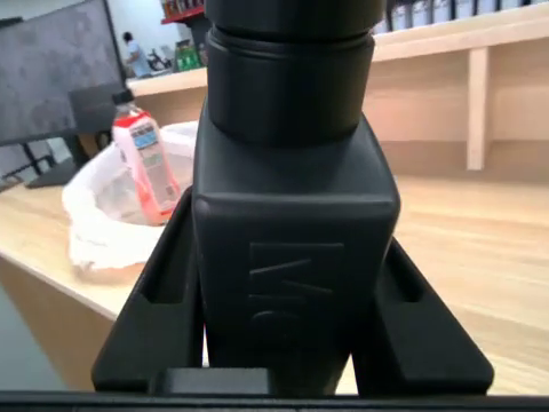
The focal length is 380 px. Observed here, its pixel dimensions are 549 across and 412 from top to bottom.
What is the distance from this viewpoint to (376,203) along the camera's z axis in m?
0.06

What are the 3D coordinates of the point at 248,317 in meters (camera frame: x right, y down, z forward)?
(-0.006, 0.024, 0.079)

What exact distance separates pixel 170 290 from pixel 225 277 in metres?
0.02

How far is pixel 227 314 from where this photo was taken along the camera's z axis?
78 millimetres

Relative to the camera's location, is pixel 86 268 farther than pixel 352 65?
Yes

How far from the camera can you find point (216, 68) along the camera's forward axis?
67 mm

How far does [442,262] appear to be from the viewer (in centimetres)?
37.0

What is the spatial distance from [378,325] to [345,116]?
0.04m

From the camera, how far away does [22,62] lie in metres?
0.91

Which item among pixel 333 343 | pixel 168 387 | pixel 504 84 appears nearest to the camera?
pixel 168 387

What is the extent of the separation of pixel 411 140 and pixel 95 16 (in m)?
0.71

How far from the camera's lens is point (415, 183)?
511mm

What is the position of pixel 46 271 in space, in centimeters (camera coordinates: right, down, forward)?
(-34.9, 10.1, 54.1)

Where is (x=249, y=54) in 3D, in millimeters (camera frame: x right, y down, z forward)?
(-4, -25, 61)

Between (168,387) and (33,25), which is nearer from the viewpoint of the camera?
(168,387)

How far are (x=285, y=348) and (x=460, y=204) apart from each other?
415 millimetres

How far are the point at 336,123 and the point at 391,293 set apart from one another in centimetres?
4.3

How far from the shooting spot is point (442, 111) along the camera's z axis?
587mm

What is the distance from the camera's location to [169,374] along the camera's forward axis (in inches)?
2.35

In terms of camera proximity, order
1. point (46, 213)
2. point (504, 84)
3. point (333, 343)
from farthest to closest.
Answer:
point (46, 213)
point (504, 84)
point (333, 343)

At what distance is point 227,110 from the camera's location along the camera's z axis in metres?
0.07

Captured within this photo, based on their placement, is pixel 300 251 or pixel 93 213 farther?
pixel 93 213

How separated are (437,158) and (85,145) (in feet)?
2.75
